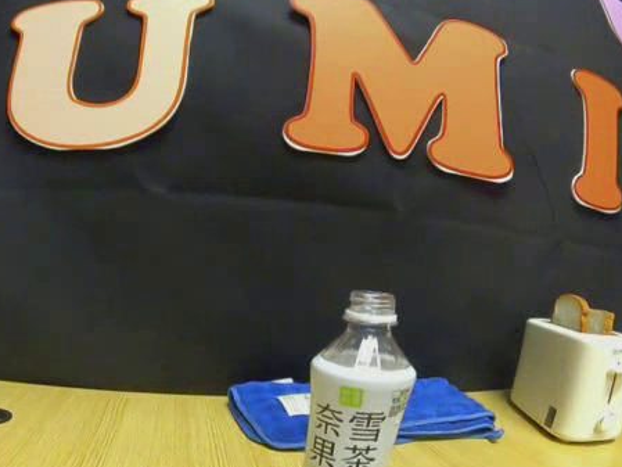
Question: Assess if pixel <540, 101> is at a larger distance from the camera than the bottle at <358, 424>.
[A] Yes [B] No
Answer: A

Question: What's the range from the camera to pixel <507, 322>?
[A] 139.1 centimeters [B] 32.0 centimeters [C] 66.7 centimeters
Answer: C

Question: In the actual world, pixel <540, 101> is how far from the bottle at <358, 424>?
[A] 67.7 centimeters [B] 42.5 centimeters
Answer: A

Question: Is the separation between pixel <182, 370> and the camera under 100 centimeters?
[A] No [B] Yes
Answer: B

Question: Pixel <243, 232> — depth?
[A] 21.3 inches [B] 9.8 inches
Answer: A

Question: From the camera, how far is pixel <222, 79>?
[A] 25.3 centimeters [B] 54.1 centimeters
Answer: B

